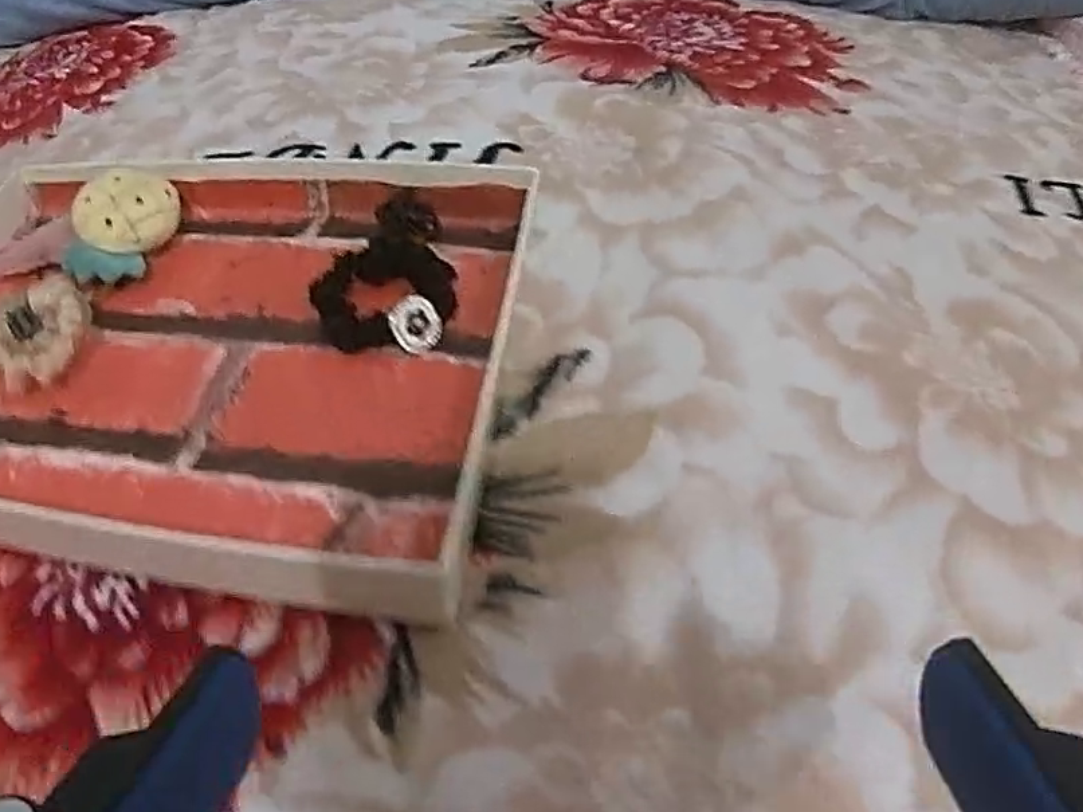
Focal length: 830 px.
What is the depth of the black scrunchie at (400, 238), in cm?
38.4
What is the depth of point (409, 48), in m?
0.59
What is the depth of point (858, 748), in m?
0.23
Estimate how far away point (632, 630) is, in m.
0.26
